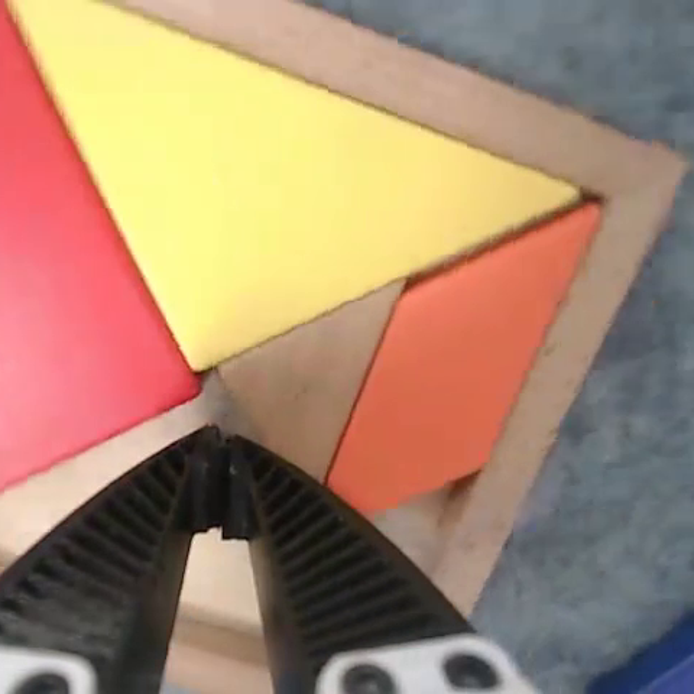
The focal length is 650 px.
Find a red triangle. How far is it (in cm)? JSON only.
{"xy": [15, 333], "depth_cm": 11.2}
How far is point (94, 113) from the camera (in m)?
0.10
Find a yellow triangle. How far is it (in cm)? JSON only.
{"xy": [259, 203], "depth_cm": 10.7}
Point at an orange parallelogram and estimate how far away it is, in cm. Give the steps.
Location: (461, 363)
Edge pixels: (391, 317), (524, 379)
Size in pixels = sqrt((524 - 391)^2 + (379 - 317)^2) = 147 px
True size ≈ 2.5 cm
Depth = focal length * true size / size in pixels = 650 * 2.5 / 147 = 11.1 cm
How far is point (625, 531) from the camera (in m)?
0.13
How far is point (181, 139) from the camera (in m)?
0.10
